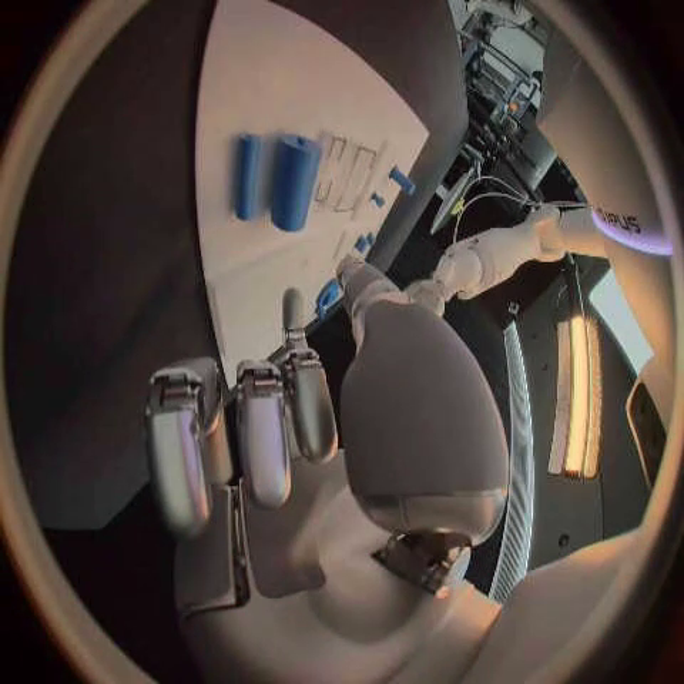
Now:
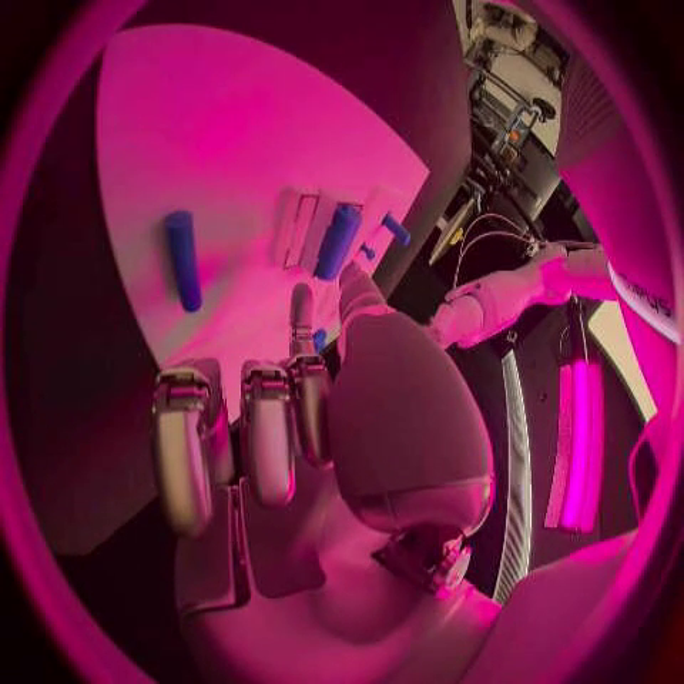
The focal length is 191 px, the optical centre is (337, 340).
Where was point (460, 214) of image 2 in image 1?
[461, 183]
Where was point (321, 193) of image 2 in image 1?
[347, 138]
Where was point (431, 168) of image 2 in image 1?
[430, 131]
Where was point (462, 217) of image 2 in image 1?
[462, 186]
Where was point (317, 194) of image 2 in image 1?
[344, 138]
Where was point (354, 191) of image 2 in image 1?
[369, 140]
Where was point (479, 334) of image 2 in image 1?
[478, 286]
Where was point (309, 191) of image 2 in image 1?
[339, 135]
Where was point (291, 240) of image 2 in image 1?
[322, 174]
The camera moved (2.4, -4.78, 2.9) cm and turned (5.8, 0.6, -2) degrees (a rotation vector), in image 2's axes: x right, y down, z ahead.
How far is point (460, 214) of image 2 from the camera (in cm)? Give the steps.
Match in image 1: (461, 183)
Lens distortion: too large to triangulate
Estimated depth: about 129.6 cm
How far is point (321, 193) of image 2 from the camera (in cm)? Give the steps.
Match in image 1: (347, 138)
Lens distortion: too large to triangulate
Estimated depth: about 12.9 cm
